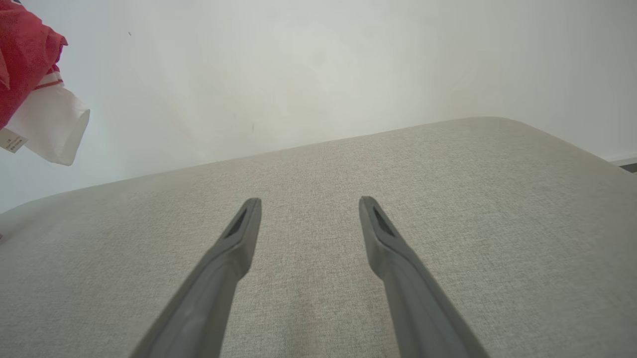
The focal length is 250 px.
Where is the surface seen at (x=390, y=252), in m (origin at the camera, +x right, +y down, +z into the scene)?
(0.024, 0.018, 0.081)

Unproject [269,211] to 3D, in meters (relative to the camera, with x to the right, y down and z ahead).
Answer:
(-0.054, 0.015, 0.266)

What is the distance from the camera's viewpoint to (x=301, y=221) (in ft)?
0.80

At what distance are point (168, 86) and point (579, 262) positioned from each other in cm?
71.8

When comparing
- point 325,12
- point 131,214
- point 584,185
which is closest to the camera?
point 584,185

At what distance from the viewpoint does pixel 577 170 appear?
0.821 feet

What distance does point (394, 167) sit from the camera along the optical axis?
300 mm

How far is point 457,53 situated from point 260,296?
621 mm

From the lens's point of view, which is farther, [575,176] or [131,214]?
[131,214]

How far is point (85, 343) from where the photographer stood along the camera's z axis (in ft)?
0.58

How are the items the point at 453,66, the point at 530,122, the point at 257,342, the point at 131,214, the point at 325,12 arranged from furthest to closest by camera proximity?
1. the point at 530,122
2. the point at 453,66
3. the point at 325,12
4. the point at 131,214
5. the point at 257,342

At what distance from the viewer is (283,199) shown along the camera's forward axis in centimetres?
28.0

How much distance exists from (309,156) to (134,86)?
479 millimetres

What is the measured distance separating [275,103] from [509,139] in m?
0.46

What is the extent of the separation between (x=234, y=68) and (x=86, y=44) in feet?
1.05

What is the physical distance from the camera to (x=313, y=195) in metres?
0.28

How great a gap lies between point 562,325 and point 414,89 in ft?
1.77

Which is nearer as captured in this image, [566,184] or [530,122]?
[566,184]

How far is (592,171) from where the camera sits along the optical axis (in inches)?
9.74

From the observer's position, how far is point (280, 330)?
164mm

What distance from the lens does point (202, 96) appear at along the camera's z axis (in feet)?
1.83

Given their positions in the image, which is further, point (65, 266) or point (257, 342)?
point (65, 266)

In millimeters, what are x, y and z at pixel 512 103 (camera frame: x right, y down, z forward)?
(471, -232, 578)
